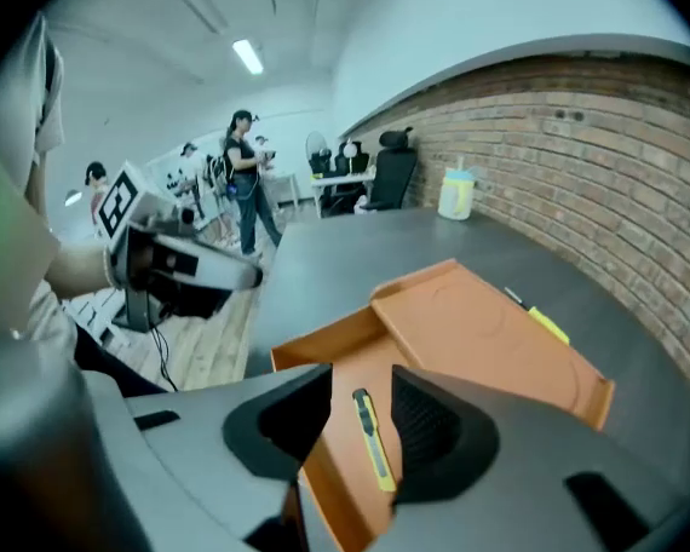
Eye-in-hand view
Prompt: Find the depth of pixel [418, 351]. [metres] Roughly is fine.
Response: around 0.14 metres

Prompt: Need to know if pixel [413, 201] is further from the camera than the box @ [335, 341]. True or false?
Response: true

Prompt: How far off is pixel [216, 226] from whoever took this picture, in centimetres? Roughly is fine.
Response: around 285 centimetres

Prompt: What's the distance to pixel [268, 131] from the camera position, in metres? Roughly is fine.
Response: around 3.20 metres

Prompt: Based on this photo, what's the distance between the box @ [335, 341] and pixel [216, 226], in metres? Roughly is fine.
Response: around 3.60 metres

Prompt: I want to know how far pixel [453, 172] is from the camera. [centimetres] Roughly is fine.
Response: around 50 centimetres

